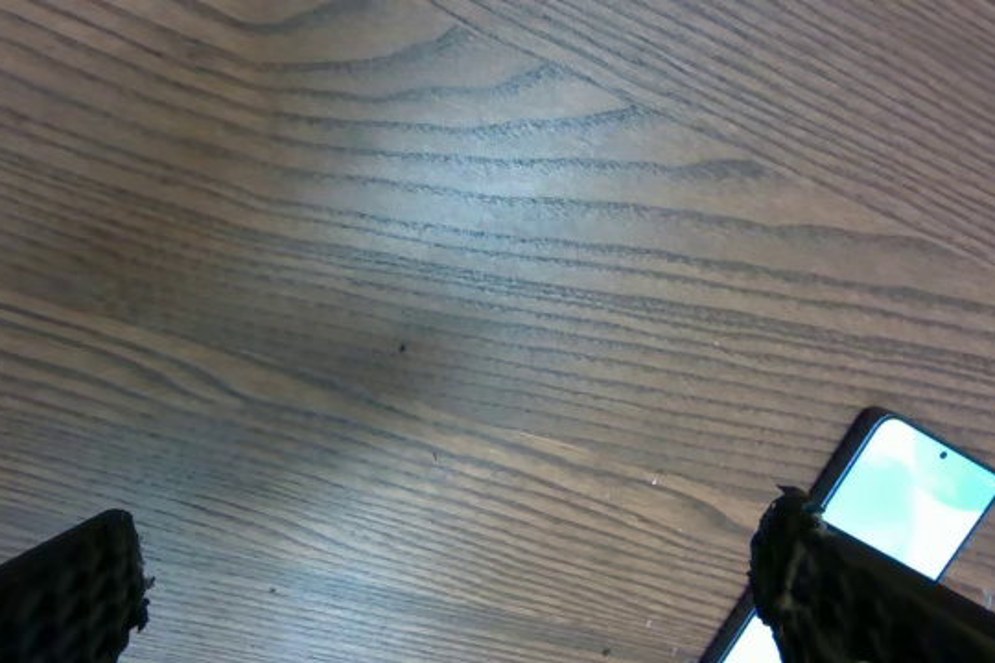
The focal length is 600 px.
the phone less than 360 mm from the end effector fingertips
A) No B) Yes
B) Yes
